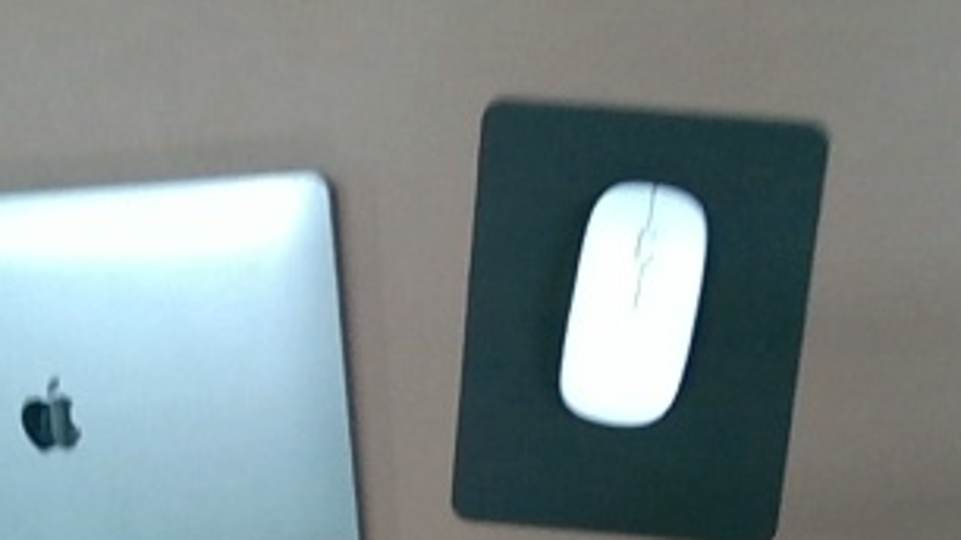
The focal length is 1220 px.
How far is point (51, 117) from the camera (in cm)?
59.2
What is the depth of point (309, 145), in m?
0.59
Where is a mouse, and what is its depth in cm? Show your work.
Pixel: (639, 284)
Opposite edges: (612, 424), (657, 183)
Apparent span = √((657 - 612)² + (424 - 183)²) = 245 px
Physical span ≈ 11.5 cm
Depth = focal length · physical span / apparent span = 1220 · 11.5 / 245 = 57.3 cm
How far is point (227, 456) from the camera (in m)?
0.61
